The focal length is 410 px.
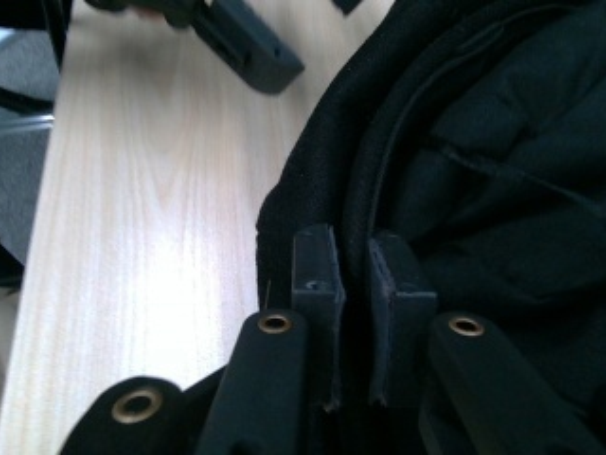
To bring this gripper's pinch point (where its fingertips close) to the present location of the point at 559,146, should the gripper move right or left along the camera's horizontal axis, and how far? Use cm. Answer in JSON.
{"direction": "right", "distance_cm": 6.4}

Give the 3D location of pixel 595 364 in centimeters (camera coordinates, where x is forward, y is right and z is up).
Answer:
(12.7, 9.1, -4.3)

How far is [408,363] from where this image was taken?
0.075m

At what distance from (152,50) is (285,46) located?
0.153m

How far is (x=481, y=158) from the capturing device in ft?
0.373

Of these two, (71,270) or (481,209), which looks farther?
(71,270)

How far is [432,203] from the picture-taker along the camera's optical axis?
0.117 metres

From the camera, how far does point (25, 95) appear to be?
3.457 ft

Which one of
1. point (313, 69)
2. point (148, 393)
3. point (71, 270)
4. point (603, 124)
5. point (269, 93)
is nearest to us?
point (148, 393)

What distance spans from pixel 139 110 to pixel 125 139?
0.021 m

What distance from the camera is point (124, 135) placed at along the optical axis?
0.239 meters

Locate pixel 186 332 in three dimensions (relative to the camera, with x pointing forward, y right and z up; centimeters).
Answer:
(18.5, -5.2, -4.7)

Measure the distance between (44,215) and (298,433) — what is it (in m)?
0.220

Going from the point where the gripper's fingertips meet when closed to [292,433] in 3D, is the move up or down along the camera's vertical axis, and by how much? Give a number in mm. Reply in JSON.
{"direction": "down", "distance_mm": 18}

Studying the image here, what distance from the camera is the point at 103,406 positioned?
0.055m

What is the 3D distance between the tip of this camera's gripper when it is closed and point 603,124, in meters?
0.084

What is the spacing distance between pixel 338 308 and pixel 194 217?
15.1 cm

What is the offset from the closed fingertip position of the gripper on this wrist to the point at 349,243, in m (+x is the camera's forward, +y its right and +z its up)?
(-0.023, 0.001, 0.003)

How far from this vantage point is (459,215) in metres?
0.123

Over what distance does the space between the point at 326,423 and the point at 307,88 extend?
20.4 cm

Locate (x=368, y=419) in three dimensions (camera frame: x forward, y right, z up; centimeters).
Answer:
(8.0, 1.3, -3.8)

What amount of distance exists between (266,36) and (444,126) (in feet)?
0.262

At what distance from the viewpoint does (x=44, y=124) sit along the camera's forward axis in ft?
3.555

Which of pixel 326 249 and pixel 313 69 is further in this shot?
pixel 313 69

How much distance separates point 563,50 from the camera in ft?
0.366

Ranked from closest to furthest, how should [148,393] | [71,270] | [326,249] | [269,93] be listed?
[148,393]
[326,249]
[269,93]
[71,270]
